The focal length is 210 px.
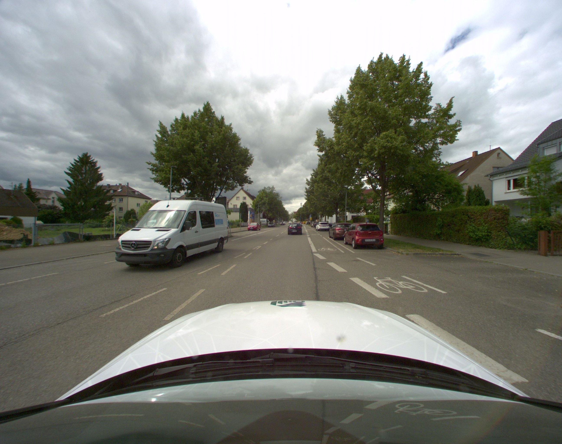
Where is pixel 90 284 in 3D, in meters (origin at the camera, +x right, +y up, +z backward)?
(-4.97, -1.62, -5.38)

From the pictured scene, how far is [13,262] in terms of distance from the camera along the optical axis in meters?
8.18

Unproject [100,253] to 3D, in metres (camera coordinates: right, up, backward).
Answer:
(-9.28, -1.64, -10.55)

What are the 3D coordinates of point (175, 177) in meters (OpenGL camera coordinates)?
(-9.65, 3.78, -18.56)

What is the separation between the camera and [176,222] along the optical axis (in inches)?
316

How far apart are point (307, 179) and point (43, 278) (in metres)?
32.3

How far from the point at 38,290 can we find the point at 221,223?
685 cm

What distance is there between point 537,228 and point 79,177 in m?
80.2

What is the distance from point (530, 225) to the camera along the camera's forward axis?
10048 millimetres

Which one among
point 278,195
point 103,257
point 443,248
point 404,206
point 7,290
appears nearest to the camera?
point 7,290

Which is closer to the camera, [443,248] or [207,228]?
[207,228]

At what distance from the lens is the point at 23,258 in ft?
29.1

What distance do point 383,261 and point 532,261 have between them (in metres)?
4.94

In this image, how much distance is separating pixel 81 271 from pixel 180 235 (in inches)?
127

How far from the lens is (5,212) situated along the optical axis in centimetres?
4011

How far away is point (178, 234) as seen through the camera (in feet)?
25.0

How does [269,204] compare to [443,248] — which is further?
[269,204]

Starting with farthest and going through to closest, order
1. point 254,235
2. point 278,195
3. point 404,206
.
point 278,195
point 254,235
point 404,206

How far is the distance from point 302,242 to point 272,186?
52.3 m

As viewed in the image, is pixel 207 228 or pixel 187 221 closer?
pixel 187 221

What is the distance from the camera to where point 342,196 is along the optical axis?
34599mm

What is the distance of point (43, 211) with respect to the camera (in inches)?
2098

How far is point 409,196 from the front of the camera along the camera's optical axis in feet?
68.0
